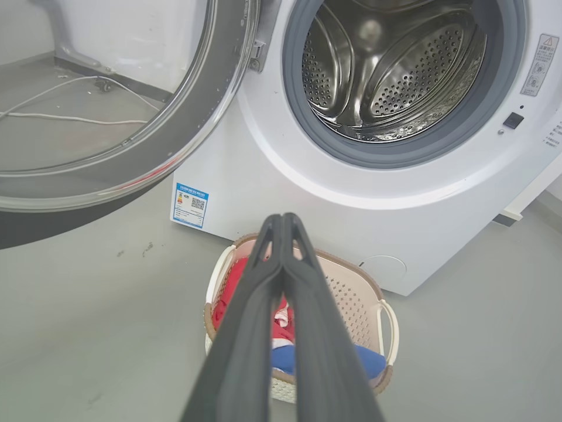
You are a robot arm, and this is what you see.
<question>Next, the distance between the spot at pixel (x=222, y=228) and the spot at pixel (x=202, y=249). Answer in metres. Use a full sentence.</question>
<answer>The 3D distance between the spot at pixel (x=222, y=228) and the spot at pixel (x=202, y=249) comes to 0.072 metres.</answer>
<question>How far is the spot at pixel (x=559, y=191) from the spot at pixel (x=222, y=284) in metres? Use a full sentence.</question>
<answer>The vector from the spot at pixel (x=559, y=191) to the spot at pixel (x=222, y=284) has a length of 1.964 metres.</answer>
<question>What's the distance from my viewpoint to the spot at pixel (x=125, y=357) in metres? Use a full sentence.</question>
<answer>From the lens, the spot at pixel (x=125, y=357) is about 0.483 metres away.</answer>
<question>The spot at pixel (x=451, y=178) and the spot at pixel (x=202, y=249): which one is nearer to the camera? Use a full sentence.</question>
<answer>In the comparison between the spot at pixel (x=451, y=178) and the spot at pixel (x=202, y=249), the closer to the camera is the spot at pixel (x=451, y=178).</answer>
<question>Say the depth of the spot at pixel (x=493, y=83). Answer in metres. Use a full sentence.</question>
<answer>Seen from the camera, the spot at pixel (x=493, y=83) lies at a depth of 0.397 metres.</answer>
